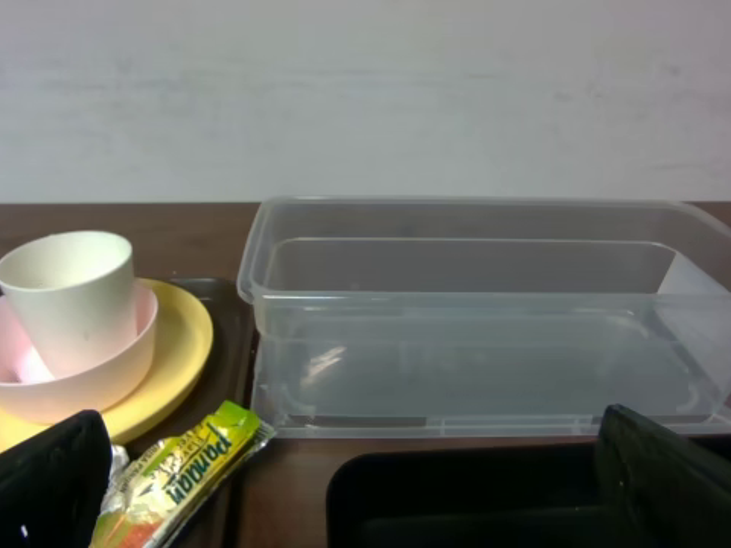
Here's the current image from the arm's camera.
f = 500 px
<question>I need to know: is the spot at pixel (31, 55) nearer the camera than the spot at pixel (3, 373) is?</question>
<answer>no</answer>
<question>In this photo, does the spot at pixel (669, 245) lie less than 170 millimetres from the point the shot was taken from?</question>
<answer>no</answer>
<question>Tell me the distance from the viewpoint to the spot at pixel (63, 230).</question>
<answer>approximately 529 millimetres</answer>
